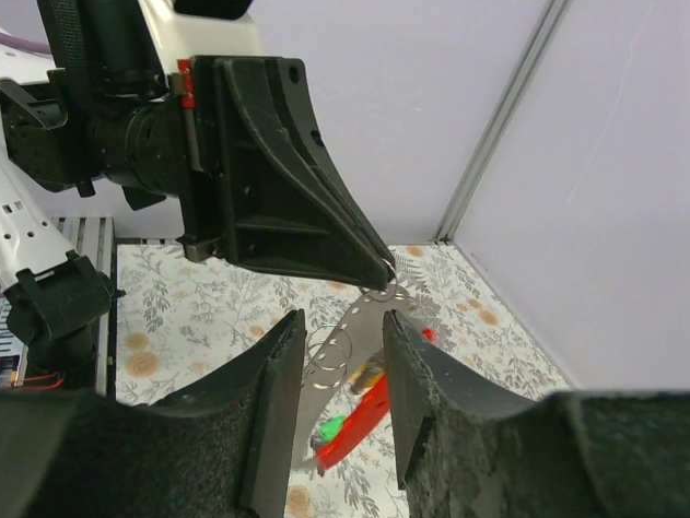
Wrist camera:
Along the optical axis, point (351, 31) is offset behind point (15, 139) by 0.40 m.
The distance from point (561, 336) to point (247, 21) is 0.77 m.
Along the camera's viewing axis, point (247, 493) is 0.07 m out.
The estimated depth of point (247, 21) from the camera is 0.21 m.
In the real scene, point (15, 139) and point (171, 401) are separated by 0.30 m, point to point.
